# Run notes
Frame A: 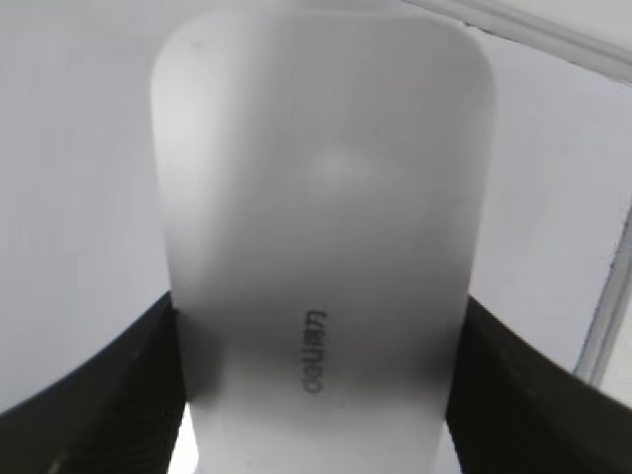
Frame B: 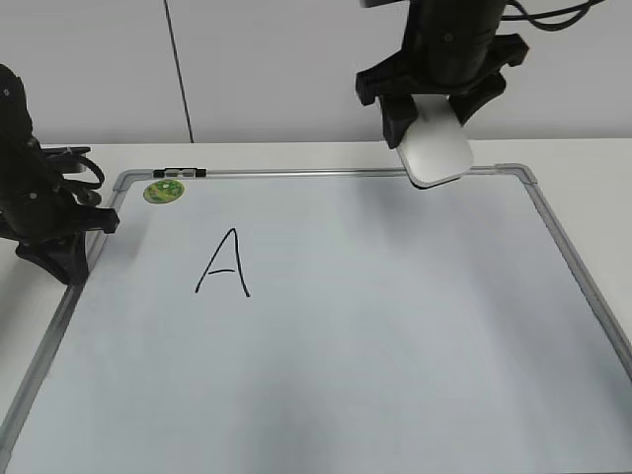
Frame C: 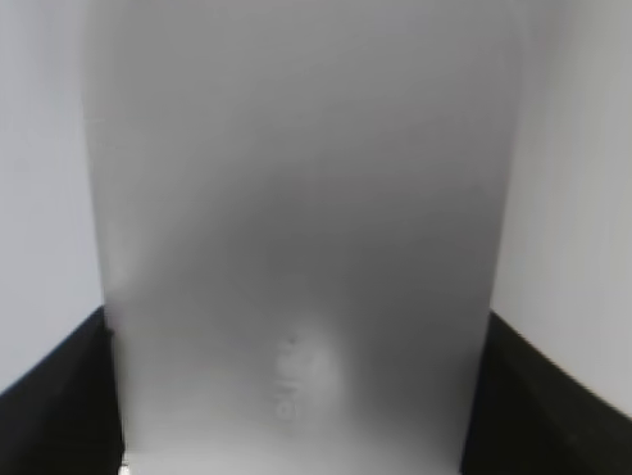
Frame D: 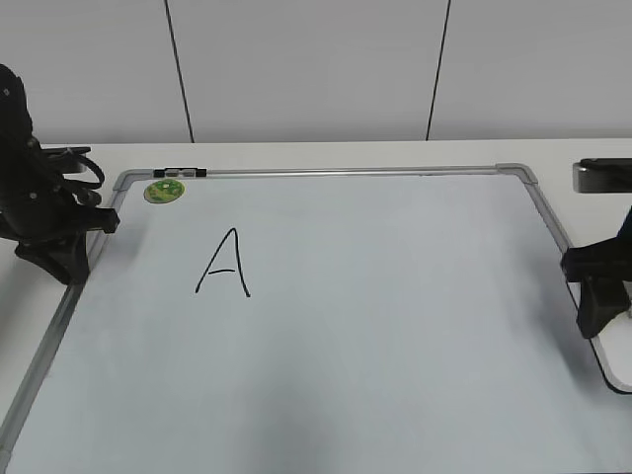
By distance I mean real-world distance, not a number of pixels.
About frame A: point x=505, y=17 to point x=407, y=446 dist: 273 mm
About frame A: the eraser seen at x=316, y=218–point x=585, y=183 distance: 277 mm
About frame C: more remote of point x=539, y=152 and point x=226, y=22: Point x=539, y=152
